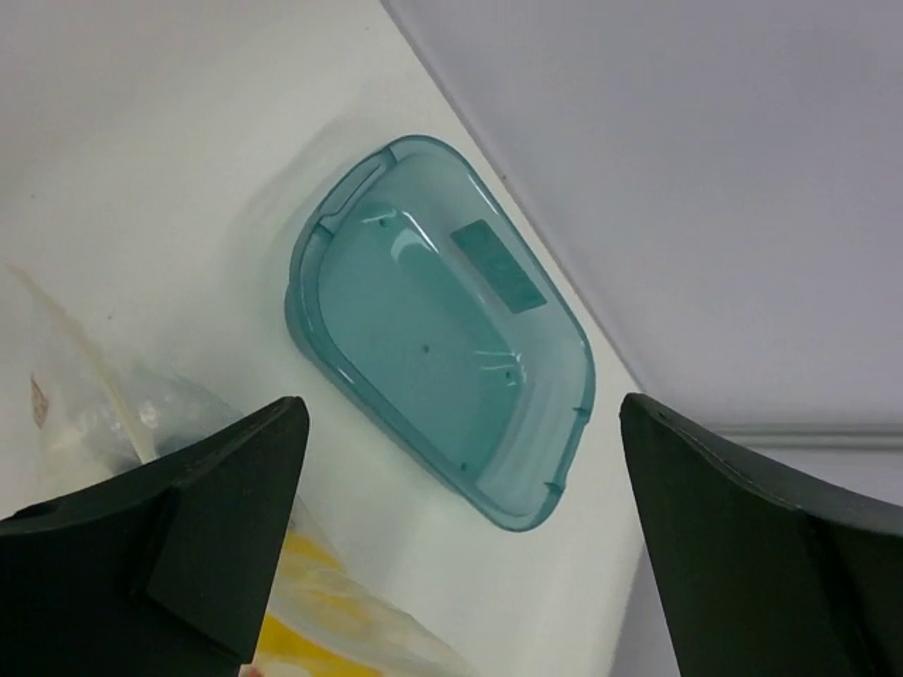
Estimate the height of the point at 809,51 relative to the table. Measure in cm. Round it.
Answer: 34
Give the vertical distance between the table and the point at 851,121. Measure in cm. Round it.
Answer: 35
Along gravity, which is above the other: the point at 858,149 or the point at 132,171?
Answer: point at 858,149
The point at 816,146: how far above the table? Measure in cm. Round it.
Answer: 32
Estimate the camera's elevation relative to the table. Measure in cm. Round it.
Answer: 42
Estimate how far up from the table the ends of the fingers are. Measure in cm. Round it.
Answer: 32
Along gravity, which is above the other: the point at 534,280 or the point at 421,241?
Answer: point at 534,280
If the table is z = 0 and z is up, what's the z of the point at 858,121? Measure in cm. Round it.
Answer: 36
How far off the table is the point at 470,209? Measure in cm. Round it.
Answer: 6
